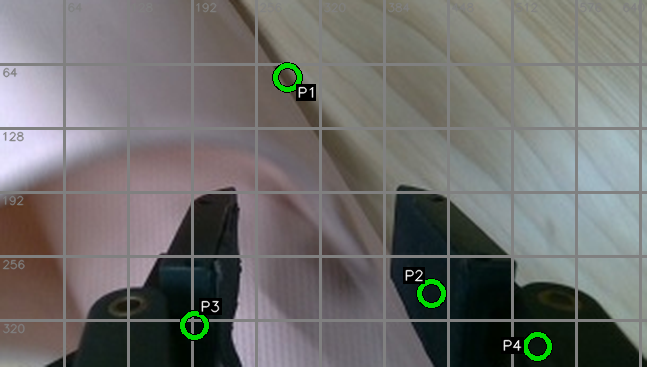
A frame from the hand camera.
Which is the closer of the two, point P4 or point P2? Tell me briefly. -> Going with point P4.
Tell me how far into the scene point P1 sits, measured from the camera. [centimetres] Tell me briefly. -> 15.4 cm or so.
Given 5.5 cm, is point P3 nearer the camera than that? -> No.
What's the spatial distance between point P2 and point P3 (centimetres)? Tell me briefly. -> Approximately 4.3 cm.
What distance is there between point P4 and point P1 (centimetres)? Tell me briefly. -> Somewhere around 11.4 cm.
